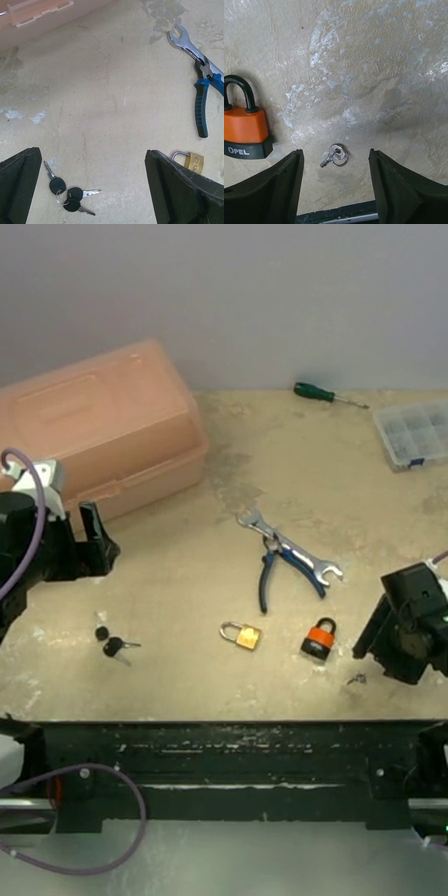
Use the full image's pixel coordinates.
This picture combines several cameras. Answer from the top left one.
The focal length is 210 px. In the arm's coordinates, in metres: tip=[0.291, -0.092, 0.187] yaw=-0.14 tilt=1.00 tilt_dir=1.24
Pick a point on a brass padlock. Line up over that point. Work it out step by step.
Brass padlock: at (192, 161)
Spot straight below the gripper: (62, 149)
Gap right in the picture ≈ 0.230 m
Gap up in the picture ≈ -0.020 m
Picture right, in the arm's axes = (cos(yaw), sin(yaw)) = (cos(-0.14), sin(-0.14)) = (0.990, -0.140)
Picture up, in the arm's axes = (-sin(yaw), cos(yaw)) = (0.140, 0.990)
Move = gap right * picture right + gap up * picture up = 0.230 * (0.990, -0.140) + (-0.020) * (0.140, 0.990) = (0.225, -0.052) m
Goal = tip + move = (0.291, -0.092) + (0.225, -0.052) = (0.516, -0.144) m
Distance to move = sqrt(0.225^2 + (-0.052)^2) = 0.231 m
Lined up before moving (within 0.02 m)? 0.231 >= 0.02, so no
